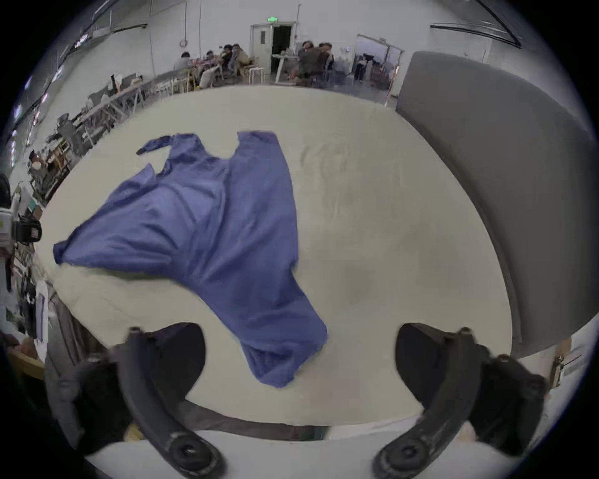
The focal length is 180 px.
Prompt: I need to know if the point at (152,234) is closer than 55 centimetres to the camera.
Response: yes

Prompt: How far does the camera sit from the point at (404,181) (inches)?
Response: about 14.8 inches

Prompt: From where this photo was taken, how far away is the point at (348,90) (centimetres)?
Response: about 347.7 centimetres

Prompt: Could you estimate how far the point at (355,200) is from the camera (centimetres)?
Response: about 31.2 centimetres

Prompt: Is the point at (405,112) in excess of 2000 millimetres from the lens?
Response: no

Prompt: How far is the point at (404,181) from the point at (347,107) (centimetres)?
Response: about 59.7 centimetres

